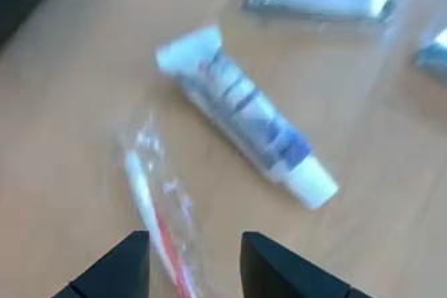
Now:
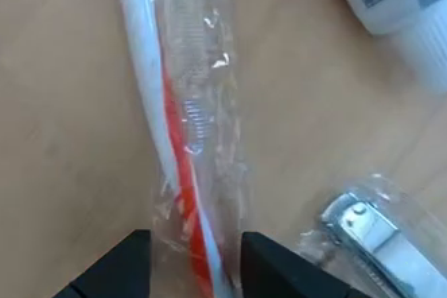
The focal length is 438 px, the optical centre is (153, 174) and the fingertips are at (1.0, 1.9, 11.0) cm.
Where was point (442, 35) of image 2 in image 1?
[305, 181]
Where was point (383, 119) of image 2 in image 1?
[289, 229]
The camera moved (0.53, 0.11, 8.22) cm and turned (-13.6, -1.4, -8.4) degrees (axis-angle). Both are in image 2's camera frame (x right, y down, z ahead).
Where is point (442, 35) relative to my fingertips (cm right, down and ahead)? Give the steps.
In image 1: (305, 181)
Lens distortion: small
With the camera's turn undone = (305, 181) rotated by (13.6, 1.4, 8.4) degrees = (325, 99)
Parallax in x = 325 - 442 = -117 px
Pixels from centre = 325 - 153 = 172 px
Depth = (focal length * move right - pixels from centre * move ahead) / parallax = (438 * 0.53 - 172 * 8.22) / (-117) = (232.14 - 1413.84) / (-117) = -1181.7 / (-117) = 10.1 cm
Right of the camera = (x - centre x) * depth / focal length = (442 - 153) * 10.1 / 438 = 6.7 cm
Down from the camera = (y - centre y) * depth / focal length = (35 - 174) * 10.1 / 438 = -3.2 cm
From the fingertips = (right, down, depth) - fingertips = (6.7, -3.2, 10.1) - (1.0, 1.9, 11.0) = (5.7, -5.1, -0.9) cm
Between the fingers? no
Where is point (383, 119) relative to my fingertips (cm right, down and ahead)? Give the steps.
In image 1: (289, 229)
Lens distortion: small
With the camera's turn undone = (289, 229) rotated by (13.6, 1.4, 8.4) degrees = (298, 145)
Parallax in x = 298 - 383 = -85 px
Pixels from centre = 298 - 153 = 145 px
Depth = (focal length * move right - pixels from centre * move ahead) / parallax = (438 * 0.53 - 145 * 8.22) / (-85) = (232.14 - 1191.9) / (-85) = -959.76 / (-85) = 11.3 cm
Right of the camera = (x - centre x) * depth / focal length = (383 - 153) * 11.3 / 438 = 5.9 cm
Down from the camera = (y - centre y) * depth / focal length = (119 - 174) * 11.3 / 438 = -1.4 cm
From the fingertips = (right, down, depth) - fingertips = (5.9, -1.4, 11.3) - (1.0, 1.9, 11.0) = (4.9, -3.3, 0.3) cm
Between the fingers? no
